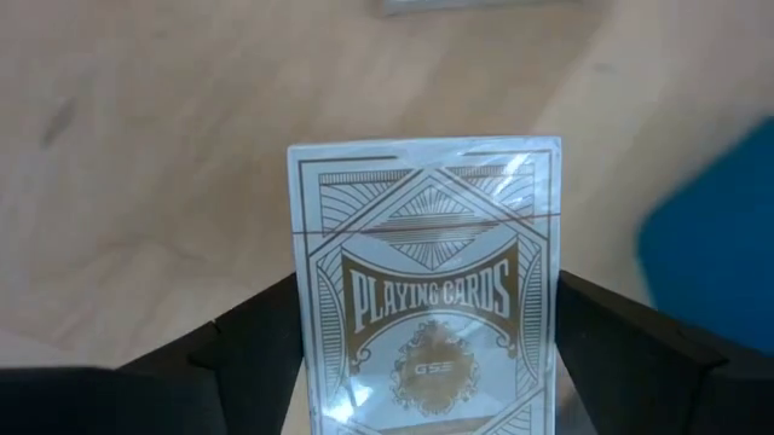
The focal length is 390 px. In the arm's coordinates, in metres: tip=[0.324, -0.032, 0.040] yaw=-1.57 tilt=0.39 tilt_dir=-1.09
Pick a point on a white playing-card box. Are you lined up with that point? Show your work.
White playing-card box: at (426, 290)
Going straight down, the gripper lands at: (426, 286)
Offset right in the picture ≈ -0.007 m
Offset up in the picture ≈ 0.004 m
Picture right, in the arm's axes = (cos(yaw), sin(yaw)) = (cos(-1.57), sin(-1.57)) = (0.001, -1.000)
Picture up, in the arm's axes = (-sin(yaw), cos(yaw)) = (1.000, 0.001)
Move = offset right * picture right + offset up * picture up = -0.007 * (0.001, -1.000) + 0.004 * (1.000, 0.001) = (0.004, 0.007) m
New position = tip + move = (0.324, -0.032) + (0.004, 0.007) = (0.328, -0.025) m
Length of the move = sqrt(0.004^2 + 0.007^2) = 0.008 m
Lined up (within 0.02 m)? 0.008 < 0.02, so yes
